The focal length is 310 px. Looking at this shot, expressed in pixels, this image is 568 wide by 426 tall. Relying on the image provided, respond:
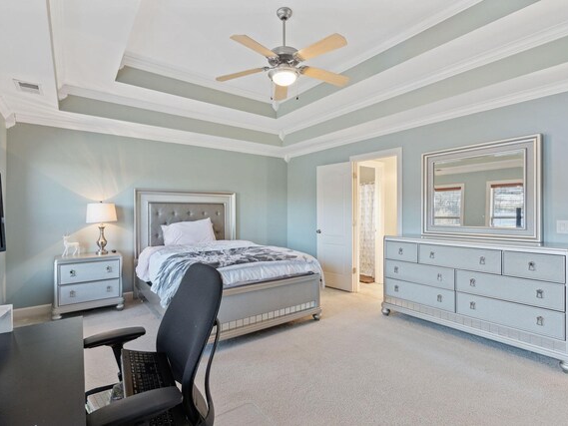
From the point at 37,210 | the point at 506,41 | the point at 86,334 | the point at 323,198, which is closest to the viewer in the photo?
the point at 506,41

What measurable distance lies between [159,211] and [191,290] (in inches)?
138

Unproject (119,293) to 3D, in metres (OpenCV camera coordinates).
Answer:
(-2.13, 1.05, 3.90)

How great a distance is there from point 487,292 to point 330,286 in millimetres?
2597

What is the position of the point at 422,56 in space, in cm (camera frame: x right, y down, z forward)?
(128, -146, 287)

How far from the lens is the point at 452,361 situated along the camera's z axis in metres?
2.76

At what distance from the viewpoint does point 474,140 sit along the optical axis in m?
3.55

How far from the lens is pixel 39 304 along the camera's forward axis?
12.4 ft

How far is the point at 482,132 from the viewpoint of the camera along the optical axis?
3.48 metres

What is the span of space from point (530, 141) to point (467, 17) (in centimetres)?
144

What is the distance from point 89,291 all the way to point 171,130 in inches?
95.1

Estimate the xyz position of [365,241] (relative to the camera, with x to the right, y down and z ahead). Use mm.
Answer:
(1581, 562, 5967)

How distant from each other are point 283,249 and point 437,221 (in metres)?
1.98

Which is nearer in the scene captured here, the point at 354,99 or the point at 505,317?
the point at 505,317

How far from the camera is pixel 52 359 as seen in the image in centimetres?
121

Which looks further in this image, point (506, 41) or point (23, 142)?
point (23, 142)

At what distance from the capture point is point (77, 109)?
12.0 feet

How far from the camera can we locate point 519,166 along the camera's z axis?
3.20 metres

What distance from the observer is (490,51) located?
271cm

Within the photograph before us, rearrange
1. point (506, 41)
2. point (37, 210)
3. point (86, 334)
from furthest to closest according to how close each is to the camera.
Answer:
point (37, 210) → point (86, 334) → point (506, 41)

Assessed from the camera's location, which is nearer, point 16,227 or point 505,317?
point 505,317

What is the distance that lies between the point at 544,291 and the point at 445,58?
225 centimetres

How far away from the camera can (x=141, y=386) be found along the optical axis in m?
1.36
